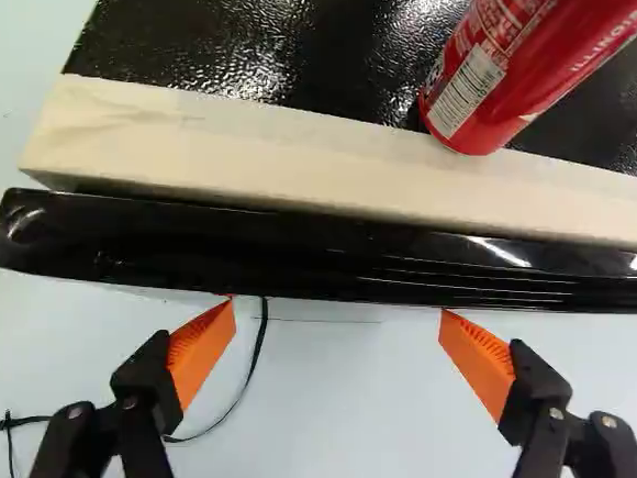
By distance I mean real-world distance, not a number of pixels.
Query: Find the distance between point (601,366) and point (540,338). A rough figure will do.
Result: About 13 inches
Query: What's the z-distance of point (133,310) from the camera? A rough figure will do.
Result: About 32 inches
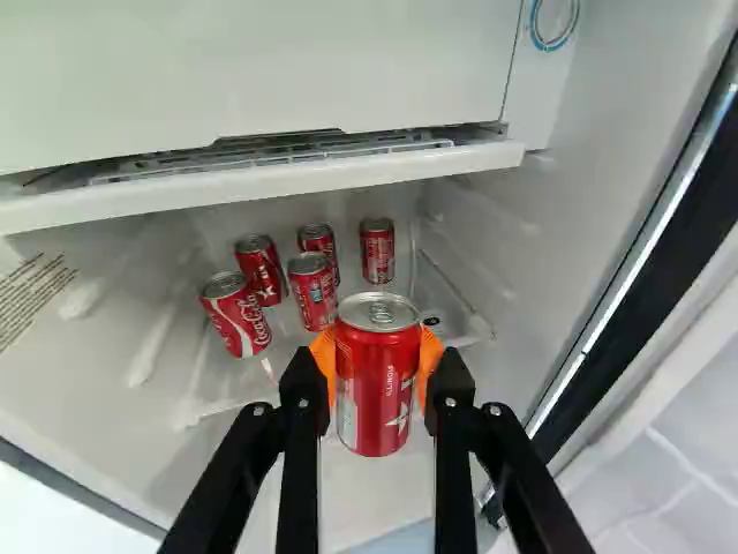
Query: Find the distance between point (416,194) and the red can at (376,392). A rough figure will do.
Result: About 16 inches
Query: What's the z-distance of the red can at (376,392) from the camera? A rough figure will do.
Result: About 7 inches
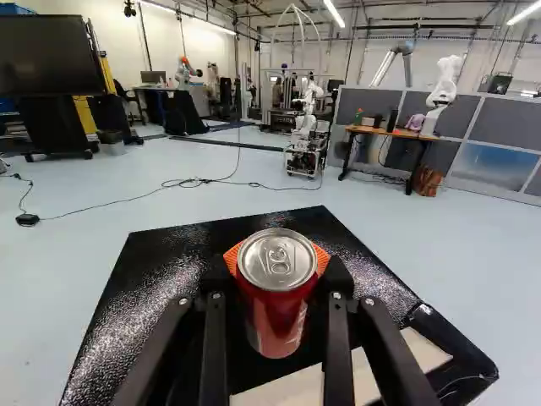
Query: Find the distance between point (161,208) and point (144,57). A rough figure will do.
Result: About 241 inches
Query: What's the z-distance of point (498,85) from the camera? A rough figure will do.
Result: About 92 inches
